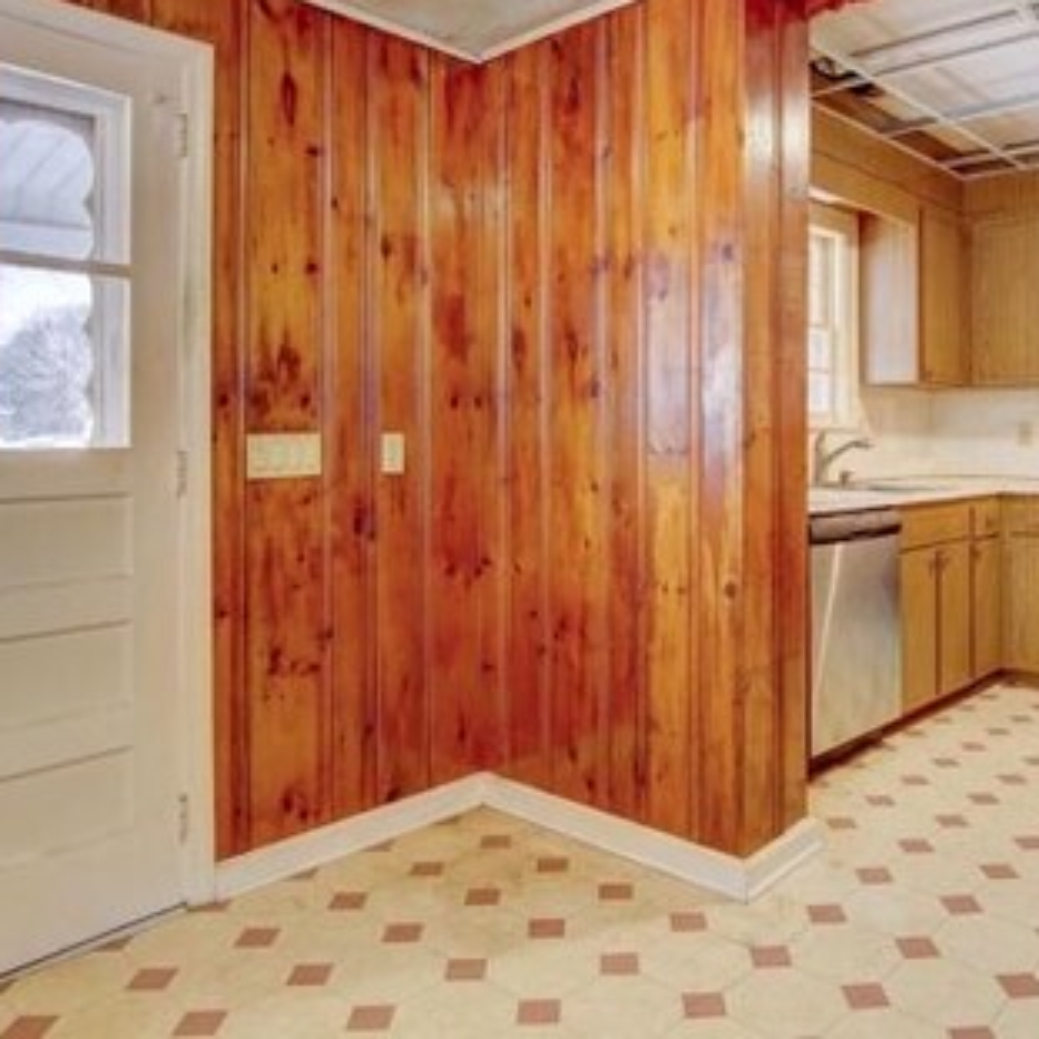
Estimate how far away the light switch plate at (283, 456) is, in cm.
273.6
